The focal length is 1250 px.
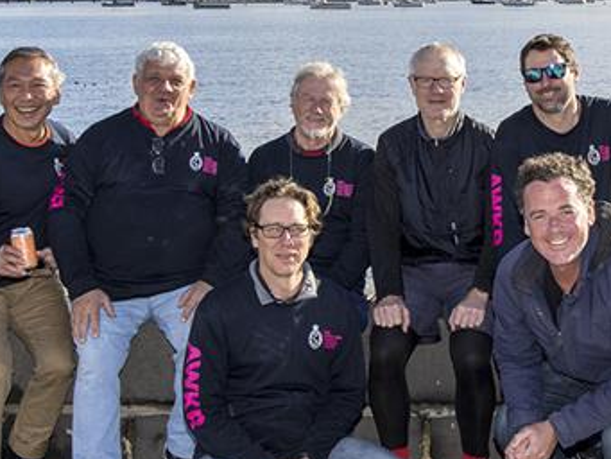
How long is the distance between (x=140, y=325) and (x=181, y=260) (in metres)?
0.36

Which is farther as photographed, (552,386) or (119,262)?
(119,262)

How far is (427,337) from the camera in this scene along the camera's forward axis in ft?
19.4

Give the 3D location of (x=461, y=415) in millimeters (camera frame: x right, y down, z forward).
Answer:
(698, 832, 5555)

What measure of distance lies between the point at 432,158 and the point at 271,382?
4.61ft

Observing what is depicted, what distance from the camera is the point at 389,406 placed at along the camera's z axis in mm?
5657

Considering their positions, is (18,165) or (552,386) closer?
(552,386)

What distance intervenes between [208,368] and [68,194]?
4.46ft

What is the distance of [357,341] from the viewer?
5277 mm

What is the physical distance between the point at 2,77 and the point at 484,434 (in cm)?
281

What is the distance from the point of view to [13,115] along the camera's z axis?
603cm

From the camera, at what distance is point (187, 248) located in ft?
19.9

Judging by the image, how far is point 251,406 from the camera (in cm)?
524

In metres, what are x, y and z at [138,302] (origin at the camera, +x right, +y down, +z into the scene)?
(-0.78, 0.34, 6.03)

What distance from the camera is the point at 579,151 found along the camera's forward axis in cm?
568

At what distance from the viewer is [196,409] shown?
16.9 feet

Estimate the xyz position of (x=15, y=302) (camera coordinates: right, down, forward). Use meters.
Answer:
(-1.36, 0.34, 6.09)

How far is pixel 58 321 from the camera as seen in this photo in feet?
20.1

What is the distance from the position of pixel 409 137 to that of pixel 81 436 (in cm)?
203

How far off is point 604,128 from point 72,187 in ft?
8.26

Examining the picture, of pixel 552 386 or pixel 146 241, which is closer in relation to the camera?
pixel 552 386
